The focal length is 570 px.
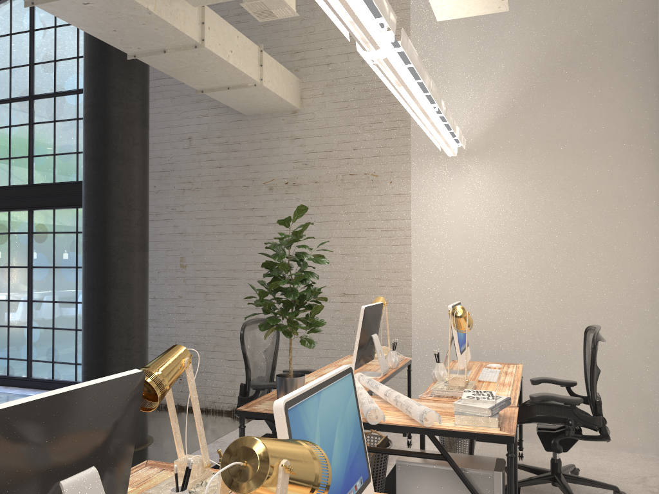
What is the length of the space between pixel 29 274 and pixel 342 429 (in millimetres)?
6741

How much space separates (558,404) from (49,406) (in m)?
3.51

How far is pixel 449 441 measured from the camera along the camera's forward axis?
4127mm

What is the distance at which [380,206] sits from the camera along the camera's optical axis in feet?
17.2

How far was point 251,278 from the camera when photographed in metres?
5.69

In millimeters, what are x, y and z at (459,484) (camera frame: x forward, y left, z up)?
(2871, -653, -1152)

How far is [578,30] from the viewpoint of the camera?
471 cm

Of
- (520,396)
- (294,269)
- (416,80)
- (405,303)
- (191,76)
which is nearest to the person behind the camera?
(416,80)

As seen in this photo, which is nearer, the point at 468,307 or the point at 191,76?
the point at 191,76

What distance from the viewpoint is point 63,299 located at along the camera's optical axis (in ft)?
22.7

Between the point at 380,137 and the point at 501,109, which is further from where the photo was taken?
the point at 380,137

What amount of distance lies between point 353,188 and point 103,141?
2200mm

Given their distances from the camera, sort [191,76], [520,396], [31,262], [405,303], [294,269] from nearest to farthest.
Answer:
1. [520,396]
2. [191,76]
3. [405,303]
4. [294,269]
5. [31,262]

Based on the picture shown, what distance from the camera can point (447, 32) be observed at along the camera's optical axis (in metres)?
5.07

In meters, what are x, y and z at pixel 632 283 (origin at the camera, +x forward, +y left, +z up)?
(4.54, -2.41, -0.22)

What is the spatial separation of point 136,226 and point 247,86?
58.4 inches

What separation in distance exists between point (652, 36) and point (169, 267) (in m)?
4.87

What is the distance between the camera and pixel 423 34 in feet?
16.9

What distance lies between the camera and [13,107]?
7.25 meters

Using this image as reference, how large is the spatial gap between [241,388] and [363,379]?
0.96 metres

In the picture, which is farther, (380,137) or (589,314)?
(380,137)

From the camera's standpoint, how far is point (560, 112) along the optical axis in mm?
4743

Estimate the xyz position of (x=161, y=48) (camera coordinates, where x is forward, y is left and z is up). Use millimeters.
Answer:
(3967, 1166, 1442)
